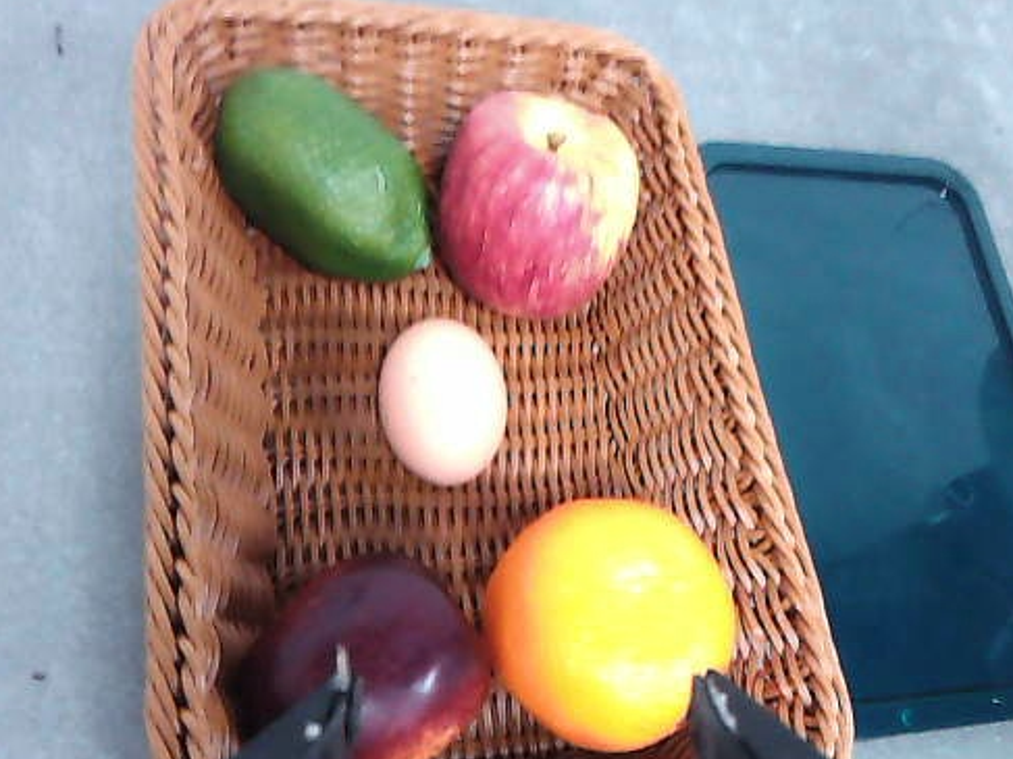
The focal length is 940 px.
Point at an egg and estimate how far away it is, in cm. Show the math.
Position in the image: (439, 381)
Endpoints: (443, 319), (443, 485)
Span in the image = 485 - 319 = 166 px
True span ≈ 5.7 cm
Distance from the camera = focal length × true span / span in the image = 940 × 5.7 / 166 = 32.3 cm
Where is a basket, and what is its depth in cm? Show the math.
Position in the image: (273, 475)
Endpoints: (144, 401), (751, 362)
Span in the image = √((751 - 144)² + (401 - 362)²) = 608 px
True span ≈ 19.6 cm
Distance from the camera = focal length × true span / span in the image = 940 × 19.6 / 608 = 30.3 cm
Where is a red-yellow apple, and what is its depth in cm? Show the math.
Position in the image: (537, 204)
Endpoints: (492, 304), (575, 107)
Span in the image = √((575 - 492)² + (304 - 107)²) = 214 px
True span ≈ 7.5 cm
Distance from the camera = focal length × true span / span in the image = 940 × 7.5 / 214 = 32.9 cm
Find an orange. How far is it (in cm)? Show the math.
Position in the image: (606, 606)
Endpoints: (531, 710), (687, 526)
Span in the image = √((687 - 531)² + (710 - 526)²) = 241 px
True span ≈ 7.3 cm
Distance from the camera = focal length × true span / span in the image = 940 × 7.3 / 241 = 28.5 cm
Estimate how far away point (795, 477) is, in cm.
39.0
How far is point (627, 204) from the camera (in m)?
0.330
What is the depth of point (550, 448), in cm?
35.8
